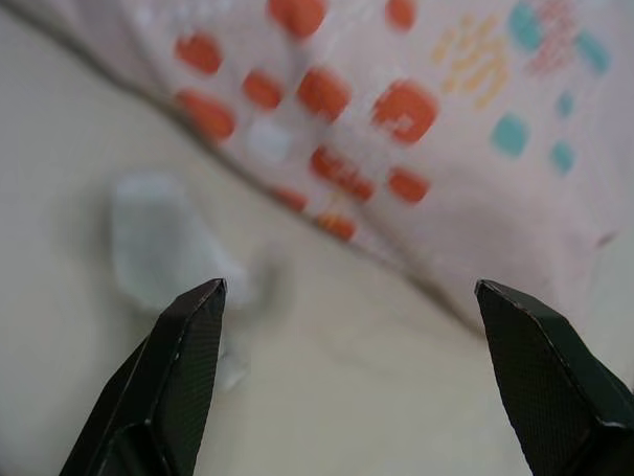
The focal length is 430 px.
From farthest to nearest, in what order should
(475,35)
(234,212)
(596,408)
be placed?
1. (234,212)
2. (475,35)
3. (596,408)

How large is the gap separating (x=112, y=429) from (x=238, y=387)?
0.228m

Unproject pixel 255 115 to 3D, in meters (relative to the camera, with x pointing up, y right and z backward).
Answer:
(0.073, -0.036, -0.253)

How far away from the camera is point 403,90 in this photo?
0.787ft

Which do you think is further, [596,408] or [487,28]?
[487,28]

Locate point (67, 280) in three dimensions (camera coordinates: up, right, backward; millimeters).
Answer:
(-25, -146, -249)

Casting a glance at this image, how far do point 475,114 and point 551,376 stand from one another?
0.208 m

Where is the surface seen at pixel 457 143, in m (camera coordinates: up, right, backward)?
(0.056, 0.084, -0.253)

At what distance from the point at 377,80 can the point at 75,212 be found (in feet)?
0.644

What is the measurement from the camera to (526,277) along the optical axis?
0.299m

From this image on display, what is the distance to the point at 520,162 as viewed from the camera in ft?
0.873

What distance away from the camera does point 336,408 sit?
311 mm

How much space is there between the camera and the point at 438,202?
0.270 metres

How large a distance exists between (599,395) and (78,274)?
26.3cm

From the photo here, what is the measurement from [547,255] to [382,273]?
12.7 cm

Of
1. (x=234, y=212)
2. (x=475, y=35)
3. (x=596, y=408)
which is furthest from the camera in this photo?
(x=234, y=212)

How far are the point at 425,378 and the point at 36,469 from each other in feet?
0.892

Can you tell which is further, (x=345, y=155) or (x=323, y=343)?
(x=323, y=343)

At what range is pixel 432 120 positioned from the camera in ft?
0.810

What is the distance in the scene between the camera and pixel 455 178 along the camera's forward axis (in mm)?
261

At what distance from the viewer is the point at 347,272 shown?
345 millimetres

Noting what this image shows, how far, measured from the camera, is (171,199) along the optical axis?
0.901 ft

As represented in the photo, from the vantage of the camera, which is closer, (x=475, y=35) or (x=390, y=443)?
(x=475, y=35)
